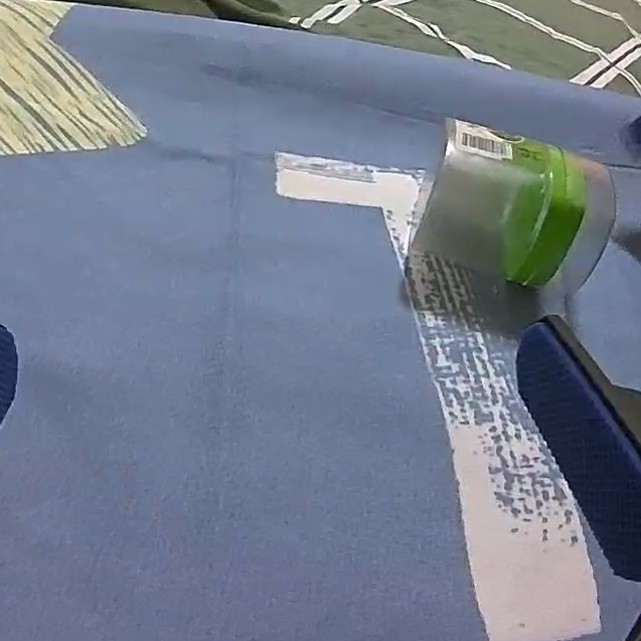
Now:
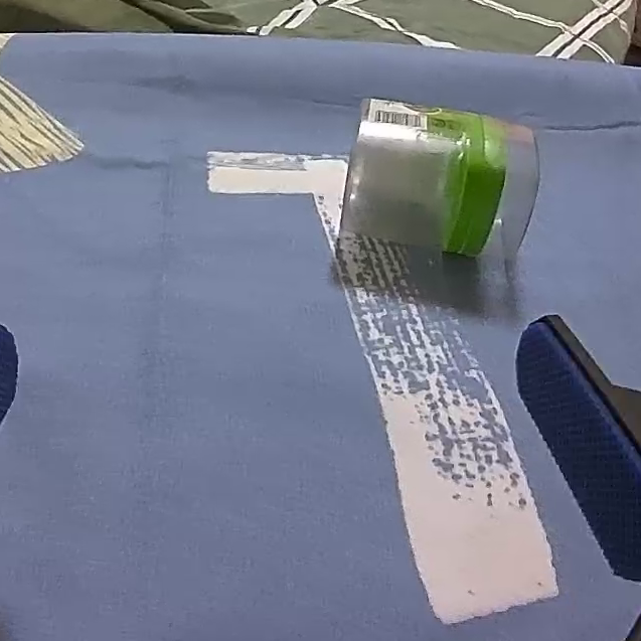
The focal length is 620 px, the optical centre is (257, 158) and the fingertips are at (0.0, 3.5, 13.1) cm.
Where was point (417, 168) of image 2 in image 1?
[490, 194]
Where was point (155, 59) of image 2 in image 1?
[224, 48]
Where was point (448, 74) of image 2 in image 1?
[514, 98]
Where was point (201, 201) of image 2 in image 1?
[268, 204]
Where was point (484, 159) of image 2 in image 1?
[565, 195]
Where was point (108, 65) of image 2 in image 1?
[174, 49]
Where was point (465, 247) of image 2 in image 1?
[531, 279]
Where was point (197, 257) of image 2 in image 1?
[265, 262]
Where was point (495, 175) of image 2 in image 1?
[574, 213]
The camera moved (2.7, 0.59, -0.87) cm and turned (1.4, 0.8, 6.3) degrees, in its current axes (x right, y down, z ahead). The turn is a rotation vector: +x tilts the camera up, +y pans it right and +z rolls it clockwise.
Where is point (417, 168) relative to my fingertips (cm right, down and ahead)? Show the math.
Match in image 1: (490, 194)
Lens distortion: too large to triangulate
Estimated depth ≈ 22.5 cm
Right of the camera = (x - centre x) · depth / focal length = (417 - 257) · 22.5 / 620 = 5.8 cm
Down from the camera = (y - centre y) · depth / focal length = (168 - 158) · 22.5 / 620 = 0.4 cm
Offset = (right, down, depth) - fingertips = (5.8, 0.4, 22.5) - (0.0, 3.5, 13.1) = (5.8, -3.1, 9.4) cm
Between the fingers? no
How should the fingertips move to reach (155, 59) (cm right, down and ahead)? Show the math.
Match in image 1: (224, 48)
Lens distortion: small
Without the rotation = (224, 48) rotated by (-1.4, -0.8, -6.3) degrees = (204, 68)
Shift in x = 204 - 155 = 49 px
Pixels from centre = 204 - 257 = -53 px
Depth = (focal length · move right - pixels from centre · move ahead) / shift = (620 · 2.7 - (-53) · (-0.87)) / 49 = (1674 - 46.11) / 49 = 1627.89 / 49 = 33.2 cm
Right of the camera ≈ -5.6 cm
Down from the camera ≈ -5.4 cm
Offset = (right, down, depth) - fingertips = (-5.6, -5.4, 33.2) - (0.0, 3.5, 13.1) = (-5.6, -8.9, 20.1) cm
Between the fingers? no
